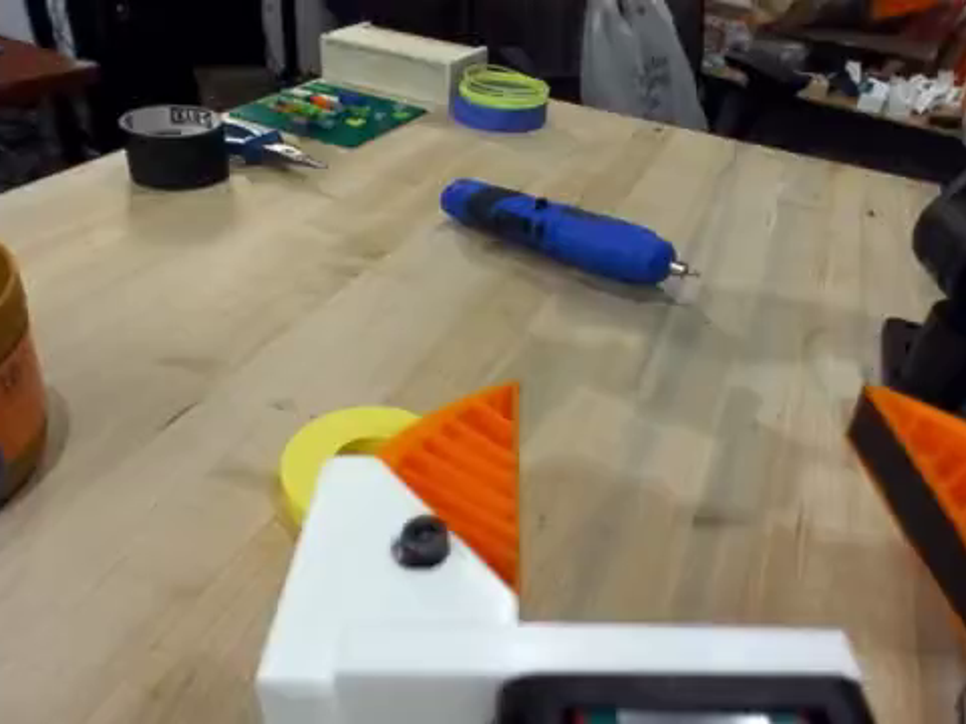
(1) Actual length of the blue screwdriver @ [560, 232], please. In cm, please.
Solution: approximately 22.5 centimeters
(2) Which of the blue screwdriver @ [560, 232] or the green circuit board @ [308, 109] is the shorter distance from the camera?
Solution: the blue screwdriver
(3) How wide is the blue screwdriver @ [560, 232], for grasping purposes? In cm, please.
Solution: approximately 4.6 centimeters
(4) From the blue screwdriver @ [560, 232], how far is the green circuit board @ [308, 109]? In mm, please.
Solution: approximately 409 millimeters
